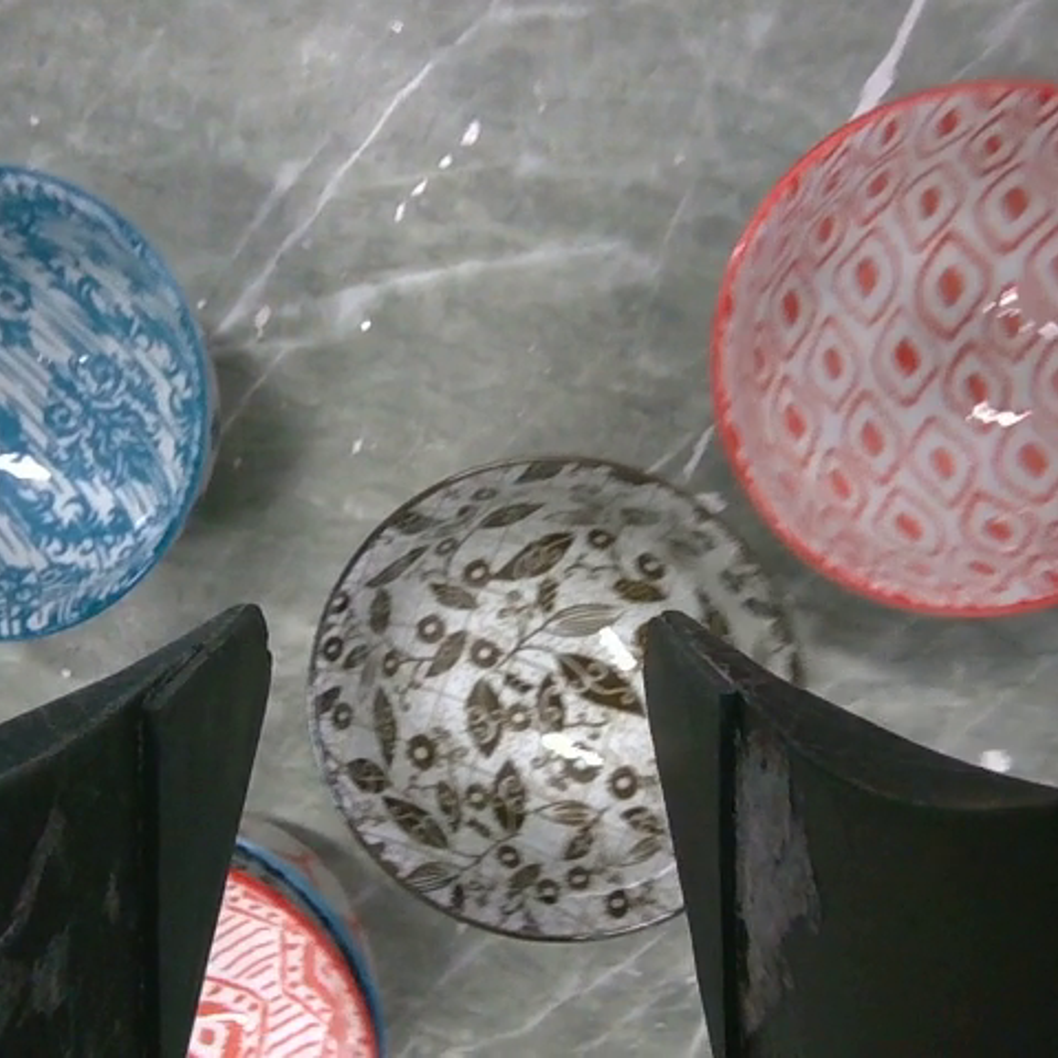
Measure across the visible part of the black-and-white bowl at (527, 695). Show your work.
Actual size ≈ 11.7 cm
Edges: (427, 903), (653, 474)
Size in pixels = √((653 − 427)² + (903 − 474)²) = 485 px
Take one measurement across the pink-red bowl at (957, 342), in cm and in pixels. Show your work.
Actual size ≈ 11.6 cm
Edges: (943, 87), (943, 613)
Size in pixels = 613 − 87 = 526 px
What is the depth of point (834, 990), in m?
0.071
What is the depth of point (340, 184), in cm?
25.9
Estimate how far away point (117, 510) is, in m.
0.257
